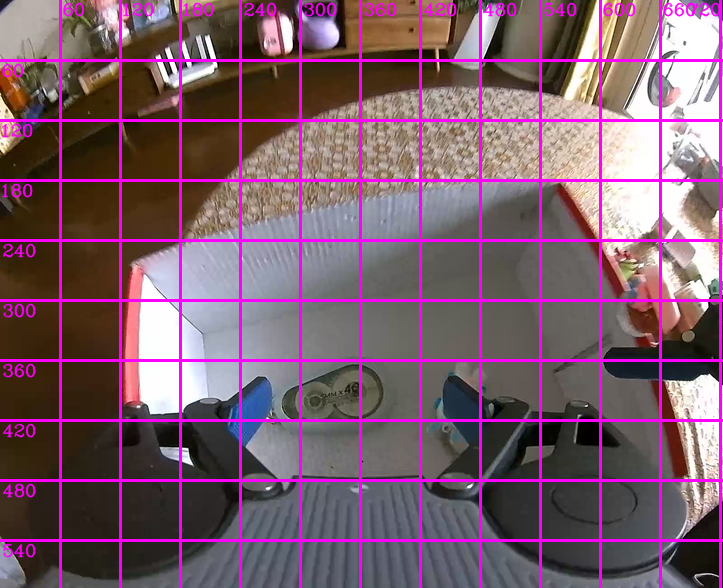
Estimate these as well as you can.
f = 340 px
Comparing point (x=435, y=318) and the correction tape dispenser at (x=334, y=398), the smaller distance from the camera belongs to the correction tape dispenser at (x=334, y=398).
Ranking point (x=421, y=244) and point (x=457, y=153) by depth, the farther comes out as point (x=457, y=153).
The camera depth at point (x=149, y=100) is 1084 mm.
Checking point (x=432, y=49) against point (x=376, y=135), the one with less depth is point (x=376, y=135).
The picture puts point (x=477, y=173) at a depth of 342 mm.
